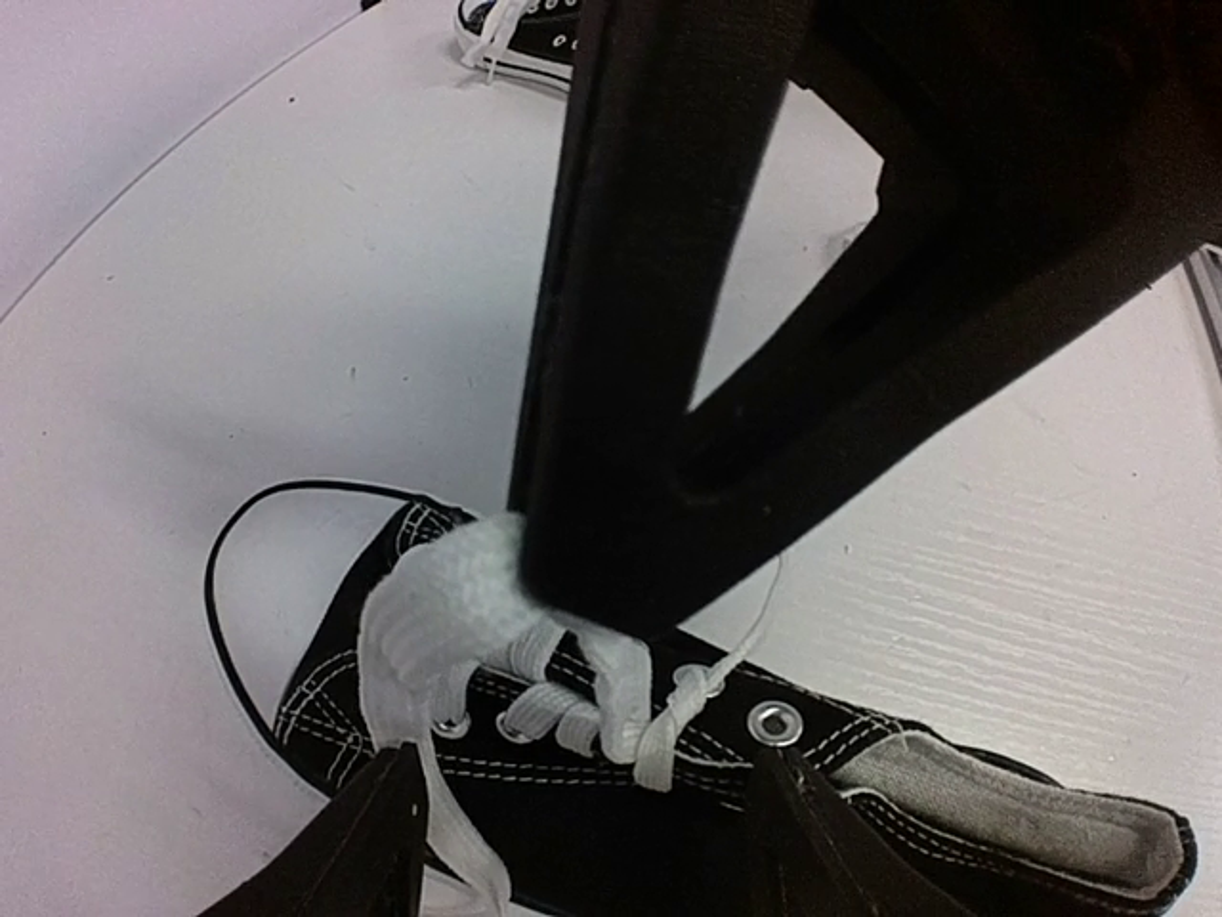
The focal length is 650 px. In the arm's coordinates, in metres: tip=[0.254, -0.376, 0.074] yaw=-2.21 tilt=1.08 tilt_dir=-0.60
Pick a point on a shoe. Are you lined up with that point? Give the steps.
Shoe: at (1016, 845)
Going straight down, the gripper lands at: (610, 797)
Error right in the image ≈ 0.082 m
Error up in the image ≈ -0.021 m
Image right, in the arm's axes = (cos(yaw), sin(yaw)) = (cos(-2.21), sin(-2.21)) = (-0.597, -0.803)
Image up, in the arm's axes = (-sin(yaw), cos(yaw)) = (0.803, -0.597)
Move = error right × image right + error up × image up = 0.082 × (-0.597, -0.803) + (-0.021) × (0.803, -0.597) = (-0.066, -0.053) m
Target = tip + move = (0.254, -0.376) + (-0.066, -0.053) = (0.188, -0.429) m
Distance to move = √((-0.066)² + (-0.053)²) = 0.085 m
Lined up (within 0.02 m)? 0.085 ≥ 0.02, so no
